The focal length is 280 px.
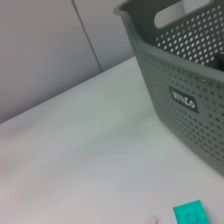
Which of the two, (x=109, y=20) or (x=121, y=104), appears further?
(x=109, y=20)

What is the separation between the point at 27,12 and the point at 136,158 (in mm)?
461

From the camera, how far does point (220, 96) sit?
0.250 m

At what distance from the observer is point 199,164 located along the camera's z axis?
14.51 inches

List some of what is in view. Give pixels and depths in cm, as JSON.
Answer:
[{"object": "teal block", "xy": [190, 214], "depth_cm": 30.3}]

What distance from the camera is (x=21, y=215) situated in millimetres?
419

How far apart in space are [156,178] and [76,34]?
0.482 metres

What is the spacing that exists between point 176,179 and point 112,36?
50.0 cm

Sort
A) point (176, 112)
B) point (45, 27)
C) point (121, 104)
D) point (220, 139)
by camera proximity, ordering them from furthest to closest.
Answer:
point (45, 27)
point (121, 104)
point (176, 112)
point (220, 139)

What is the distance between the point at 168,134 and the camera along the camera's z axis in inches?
17.31

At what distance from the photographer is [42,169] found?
0.494m

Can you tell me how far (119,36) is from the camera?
2.514 feet

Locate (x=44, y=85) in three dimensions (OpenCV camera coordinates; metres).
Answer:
(-0.182, -0.071, 0.763)

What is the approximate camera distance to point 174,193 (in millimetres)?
345

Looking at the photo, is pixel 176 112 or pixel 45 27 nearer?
pixel 176 112

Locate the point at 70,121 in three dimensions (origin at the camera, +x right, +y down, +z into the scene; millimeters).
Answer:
(-87, 20, 597)

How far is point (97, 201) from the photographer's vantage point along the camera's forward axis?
15.09 inches

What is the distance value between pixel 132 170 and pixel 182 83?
16.1 centimetres
